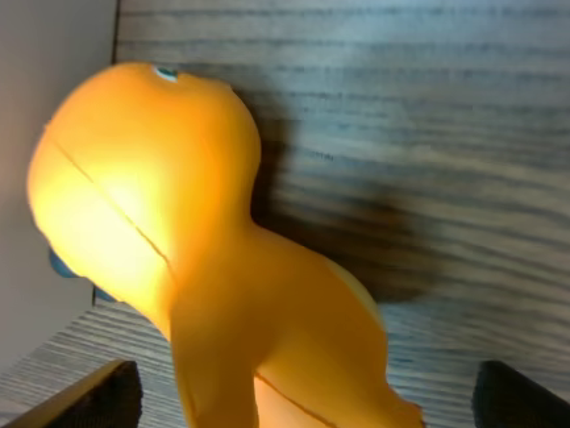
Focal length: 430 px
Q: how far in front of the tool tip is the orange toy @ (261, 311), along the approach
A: 0.019 meters.
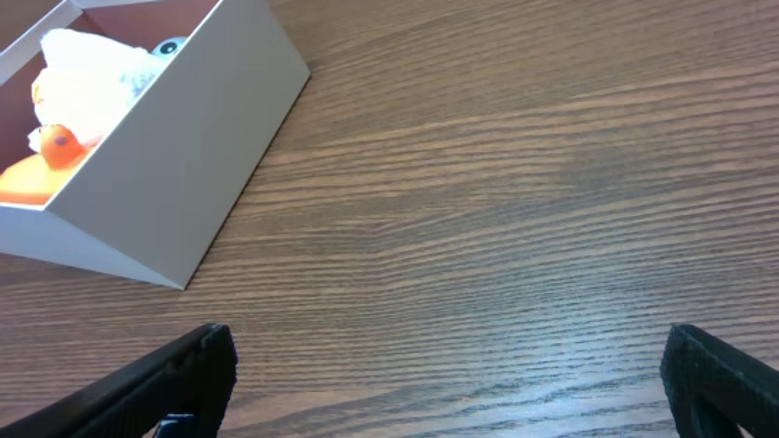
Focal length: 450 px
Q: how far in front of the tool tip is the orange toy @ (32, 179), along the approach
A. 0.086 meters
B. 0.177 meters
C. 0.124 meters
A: B. 0.177 meters
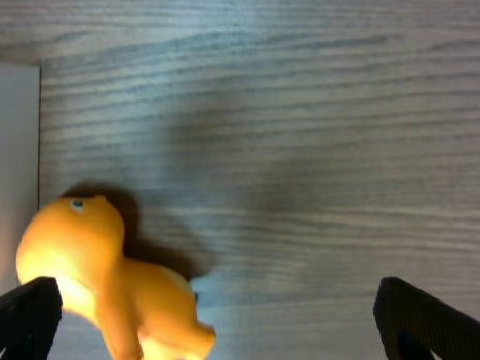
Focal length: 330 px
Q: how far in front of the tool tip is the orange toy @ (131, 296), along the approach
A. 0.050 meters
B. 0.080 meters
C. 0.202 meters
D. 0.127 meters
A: B. 0.080 meters
